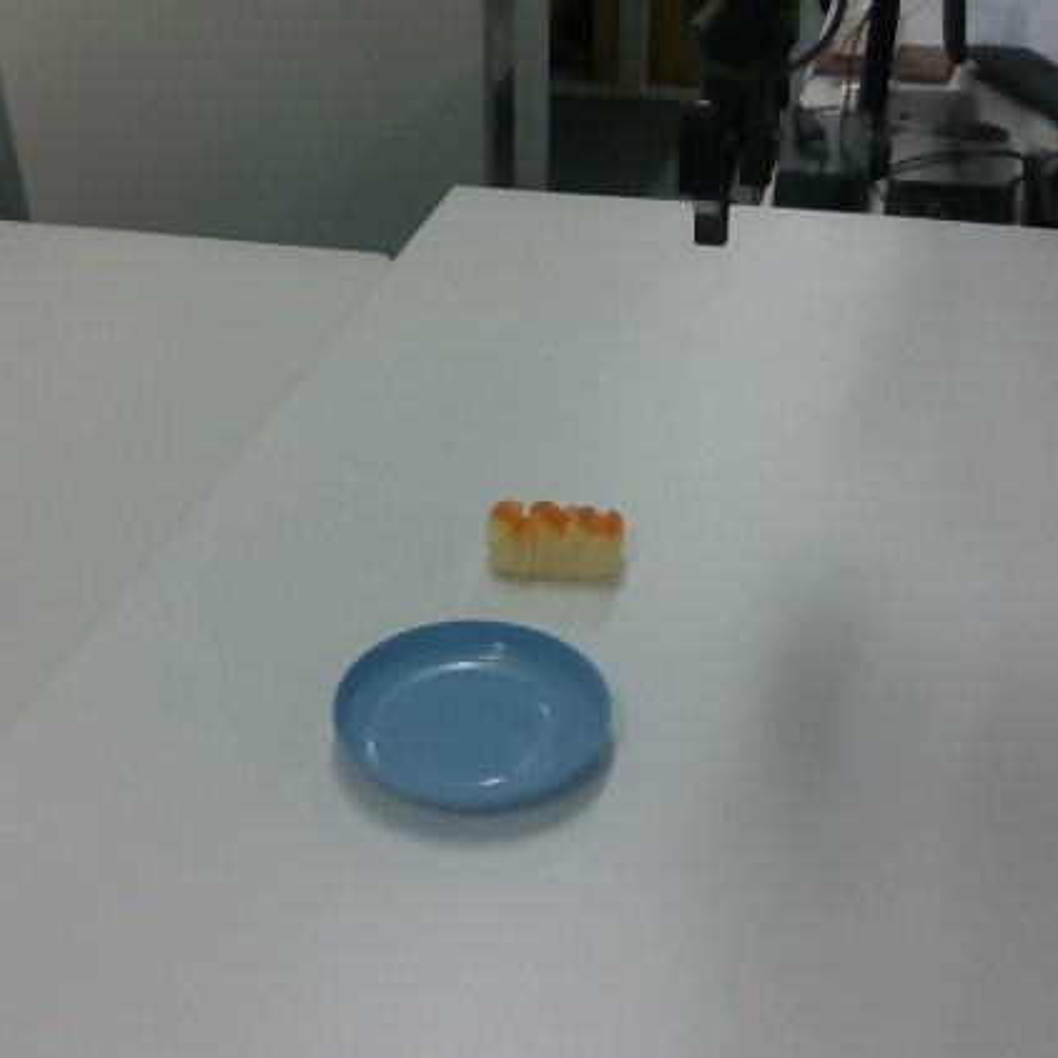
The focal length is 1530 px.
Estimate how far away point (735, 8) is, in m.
0.930
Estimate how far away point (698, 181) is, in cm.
97.5
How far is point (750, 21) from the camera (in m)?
0.934
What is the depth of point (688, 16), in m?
0.954
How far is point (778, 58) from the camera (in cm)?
95.4
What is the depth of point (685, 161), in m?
0.969
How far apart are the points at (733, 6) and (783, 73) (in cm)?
12.4
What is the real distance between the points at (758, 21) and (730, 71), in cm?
3.4
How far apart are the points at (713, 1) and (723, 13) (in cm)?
1.0
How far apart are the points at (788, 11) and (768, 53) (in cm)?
2.7
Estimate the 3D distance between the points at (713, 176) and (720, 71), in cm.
6.4
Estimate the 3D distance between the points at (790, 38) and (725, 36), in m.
0.044
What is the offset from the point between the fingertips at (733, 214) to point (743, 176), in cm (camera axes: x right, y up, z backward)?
1.4, 3.4, -2.7
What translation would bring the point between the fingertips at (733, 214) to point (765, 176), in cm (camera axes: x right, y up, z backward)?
2.8, 3.1, -1.9
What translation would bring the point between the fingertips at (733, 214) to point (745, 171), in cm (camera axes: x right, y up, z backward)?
1.5, 3.6, -2.4
